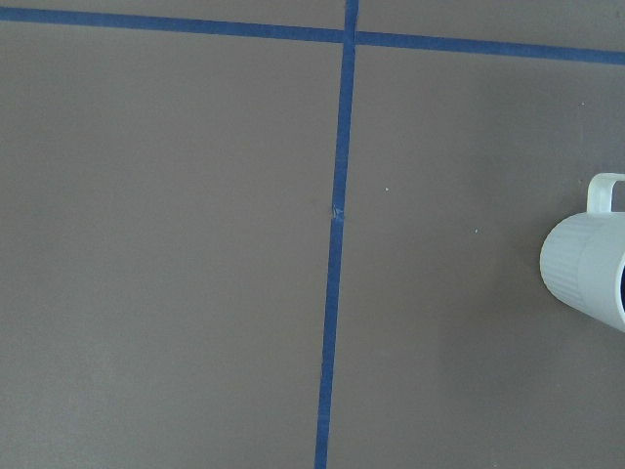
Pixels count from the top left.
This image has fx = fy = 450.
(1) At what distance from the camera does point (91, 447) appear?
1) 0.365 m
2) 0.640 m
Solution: 1) 0.365 m
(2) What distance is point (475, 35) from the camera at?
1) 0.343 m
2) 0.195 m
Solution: 1) 0.343 m
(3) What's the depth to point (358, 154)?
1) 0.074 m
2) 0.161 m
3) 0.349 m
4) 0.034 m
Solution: 3) 0.349 m
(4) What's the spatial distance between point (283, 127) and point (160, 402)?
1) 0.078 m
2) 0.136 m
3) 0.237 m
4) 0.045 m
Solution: 3) 0.237 m
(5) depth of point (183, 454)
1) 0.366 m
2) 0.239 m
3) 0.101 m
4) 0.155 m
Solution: 1) 0.366 m
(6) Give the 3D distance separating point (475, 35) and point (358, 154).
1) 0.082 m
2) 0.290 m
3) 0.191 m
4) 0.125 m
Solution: 4) 0.125 m
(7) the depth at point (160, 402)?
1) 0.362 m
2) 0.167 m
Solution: 1) 0.362 m
